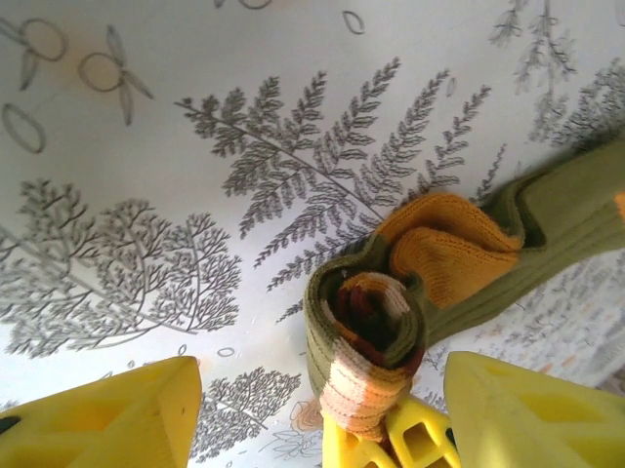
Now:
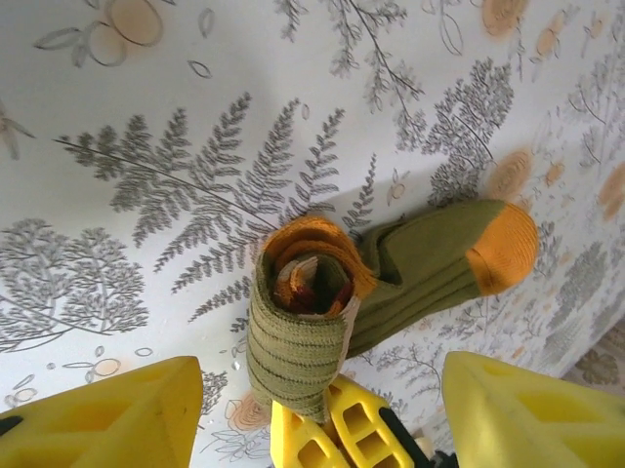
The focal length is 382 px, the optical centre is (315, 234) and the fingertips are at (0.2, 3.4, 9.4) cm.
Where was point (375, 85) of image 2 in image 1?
[530, 59]
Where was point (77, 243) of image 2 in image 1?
[179, 230]
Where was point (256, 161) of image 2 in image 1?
[386, 144]
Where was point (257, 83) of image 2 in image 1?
[410, 46]
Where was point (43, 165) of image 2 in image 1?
[157, 134]
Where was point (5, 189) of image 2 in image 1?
[111, 162]
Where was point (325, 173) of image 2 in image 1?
[451, 162]
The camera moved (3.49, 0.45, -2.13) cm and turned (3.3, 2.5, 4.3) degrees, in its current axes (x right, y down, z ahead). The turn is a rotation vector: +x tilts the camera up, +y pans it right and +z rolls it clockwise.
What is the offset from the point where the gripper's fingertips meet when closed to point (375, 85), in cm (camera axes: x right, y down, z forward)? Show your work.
In image 1: (530, 59)
Lens distortion: small
Corrected for the turn = (530, 59) rotated by (-3.3, -2.5, -4.3) degrees = (491, 74)
Parallax in x = 491 − 375 = 116 px
Pixels from centre = 491 − 315 = 176 px
Depth = (focal length × move right − pixels from centre × move ahead) / parallax = (382 × 3.49 − 176 × (-2.13)) / 116 = (1333.18 − (-374.88)) / 116 = 1708.06 / 116 = 14.7 cm
Right of the camera = (x − centre x) × depth / focal length = (375 − 315) × 14.7 / 382 = 2.3 cm
Down from the camera = (y − centre y) × depth / focal length = (85 − 234) × 14.7 / 382 = -5.7 cm
Offset = (right, down, depth) − fingertips = (2.3, -5.7, 14.7) − (0.2, 3.4, 9.4) = (2.1, -9.1, 5.3) cm
Would closing now pinch that exact spot? no
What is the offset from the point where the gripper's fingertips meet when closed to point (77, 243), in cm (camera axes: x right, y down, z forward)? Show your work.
In image 1: (179, 230)
Lens distortion: small
Corrected for the turn = (179, 230) rotated by (-3.3, -2.5, -4.3) degrees = (161, 263)
Parallax in x = 161 − 77 = 84 px
Pixels from centre = 161 − 315 = -154 px
Depth = (focal length × move right − pixels from centre × move ahead) / parallax = (382 × 3.49 − (-154) × (-2.13)) / 84 = (1333.18 − 328.02) / 84 = 1005.16 / 84 = 12.0 cm
Right of the camera = (x − centre x) × depth / focal length = (77 − 315) × 12.0 / 382 = -7.5 cm
Down from the camera = (y − centre y) × depth / focal length = (243 − 234) × 12.0 / 382 = 0.3 cm
Offset = (right, down, depth) − fingertips = (-7.5, 0.3, 12.0) − (0.2, 3.4, 9.4) = (-7.7, -3.1, 2.6) cm
Would closing now pinch that exact spot? no
